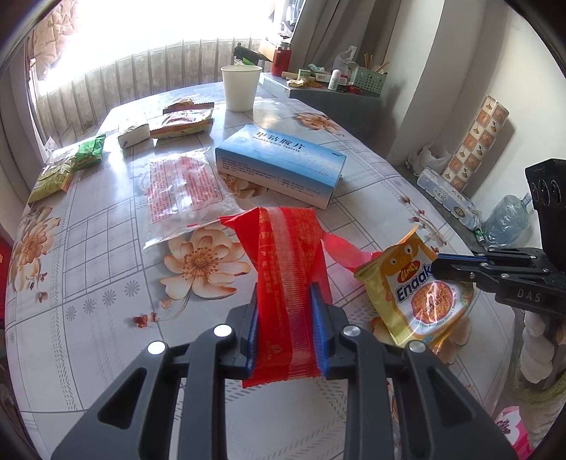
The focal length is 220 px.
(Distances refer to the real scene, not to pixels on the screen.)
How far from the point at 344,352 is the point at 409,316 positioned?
0.104 metres

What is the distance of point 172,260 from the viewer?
0.159 metres

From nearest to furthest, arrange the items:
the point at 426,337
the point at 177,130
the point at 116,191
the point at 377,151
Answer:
the point at 426,337, the point at 116,191, the point at 177,130, the point at 377,151

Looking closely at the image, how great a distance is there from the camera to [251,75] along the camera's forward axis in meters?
0.287

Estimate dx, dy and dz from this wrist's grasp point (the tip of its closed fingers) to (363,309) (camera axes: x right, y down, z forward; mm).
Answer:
(63, 20, 25)

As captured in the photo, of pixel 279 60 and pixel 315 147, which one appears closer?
pixel 315 147

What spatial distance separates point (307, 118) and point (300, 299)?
1.163ft

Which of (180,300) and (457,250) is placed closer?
(180,300)

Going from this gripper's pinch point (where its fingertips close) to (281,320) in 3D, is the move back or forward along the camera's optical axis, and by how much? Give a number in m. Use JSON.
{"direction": "back", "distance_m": 0.035}

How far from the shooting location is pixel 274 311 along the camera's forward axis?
0.318 feet

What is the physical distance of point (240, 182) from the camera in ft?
0.729

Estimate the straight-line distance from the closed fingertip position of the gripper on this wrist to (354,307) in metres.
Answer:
0.063

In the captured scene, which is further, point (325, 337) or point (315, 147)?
point (315, 147)

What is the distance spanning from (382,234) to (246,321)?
0.558ft

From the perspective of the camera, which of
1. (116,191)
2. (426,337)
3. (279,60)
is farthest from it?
(279,60)

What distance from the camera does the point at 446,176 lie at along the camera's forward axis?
1.111 metres

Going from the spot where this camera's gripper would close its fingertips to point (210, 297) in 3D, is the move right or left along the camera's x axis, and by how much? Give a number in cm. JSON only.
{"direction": "left", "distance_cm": 5.2}

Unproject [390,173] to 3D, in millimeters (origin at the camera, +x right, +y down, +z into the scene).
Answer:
(155, -95, 278)

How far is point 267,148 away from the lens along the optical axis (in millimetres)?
213

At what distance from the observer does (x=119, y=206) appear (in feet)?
0.602

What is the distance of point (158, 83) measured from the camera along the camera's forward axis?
1256 millimetres

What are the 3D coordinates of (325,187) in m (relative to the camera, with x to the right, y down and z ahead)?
(0.039, -0.047, 0.193)

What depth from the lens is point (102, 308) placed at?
0.402ft

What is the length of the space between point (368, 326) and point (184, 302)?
0.137 meters

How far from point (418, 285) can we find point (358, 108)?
1033 mm

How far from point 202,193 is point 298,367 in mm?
165

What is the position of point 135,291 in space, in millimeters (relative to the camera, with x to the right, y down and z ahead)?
(-114, 40, 138)
